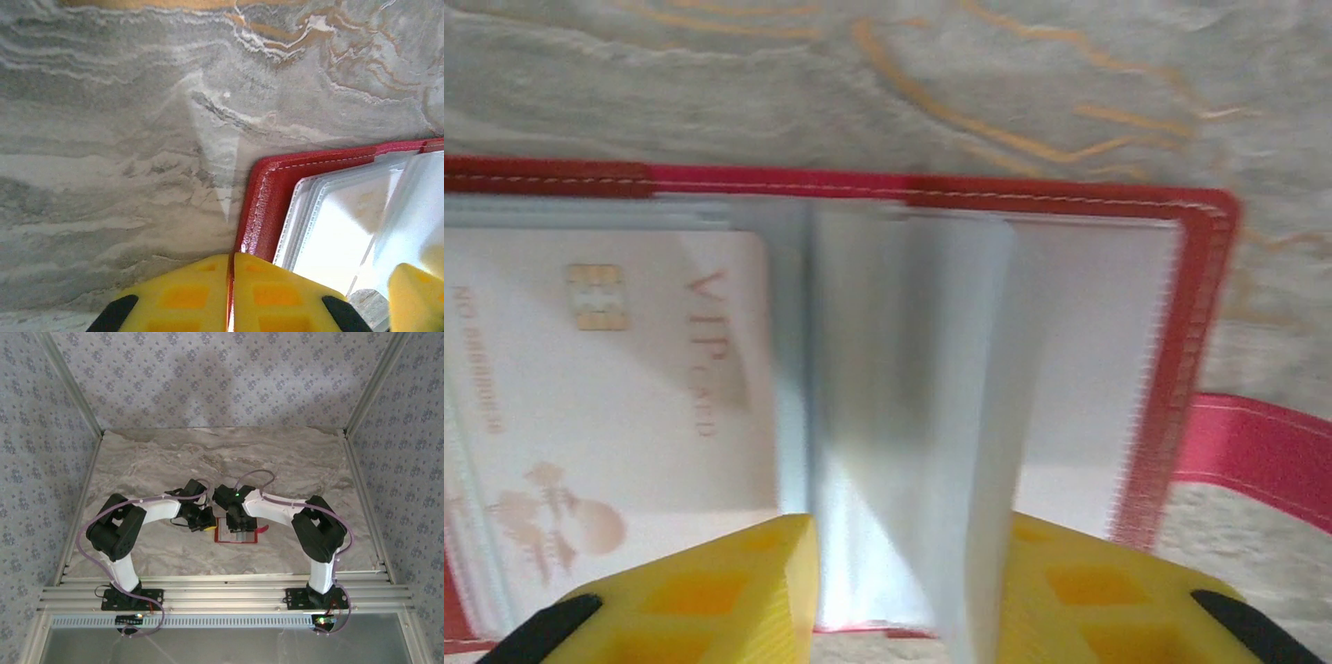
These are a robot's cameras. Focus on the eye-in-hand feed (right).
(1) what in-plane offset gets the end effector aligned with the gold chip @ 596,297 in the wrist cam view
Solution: 0.051 meters to the left; 0.038 meters up
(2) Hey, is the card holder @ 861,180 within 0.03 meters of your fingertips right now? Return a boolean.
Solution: false
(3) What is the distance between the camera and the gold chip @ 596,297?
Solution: 0.092 meters
